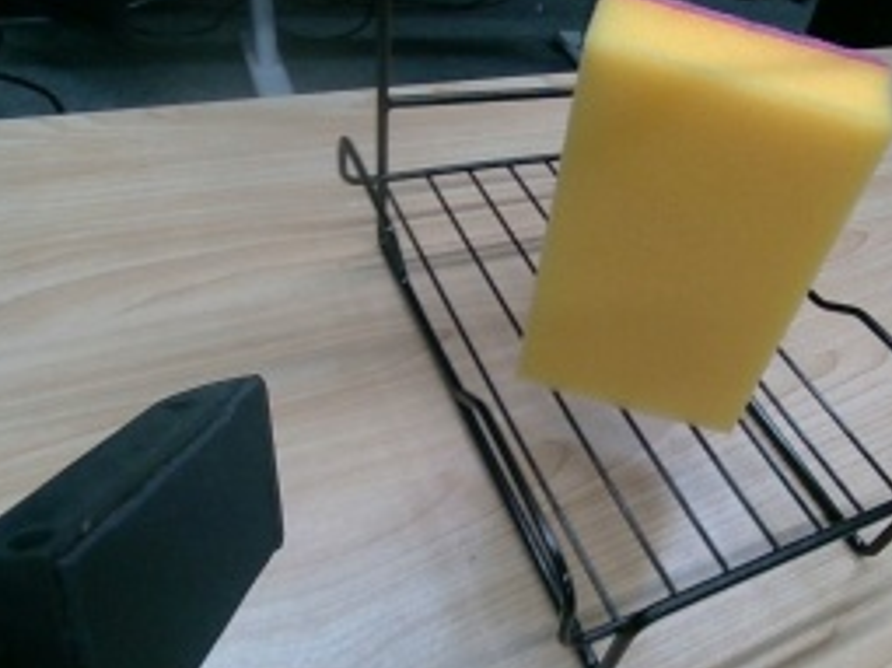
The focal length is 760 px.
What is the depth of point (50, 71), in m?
1.400
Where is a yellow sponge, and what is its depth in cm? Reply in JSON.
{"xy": [729, 124], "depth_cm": 16.0}
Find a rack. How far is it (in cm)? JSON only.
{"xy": [659, 508], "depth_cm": 25.5}
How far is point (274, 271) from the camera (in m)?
0.295
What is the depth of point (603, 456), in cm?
26.5
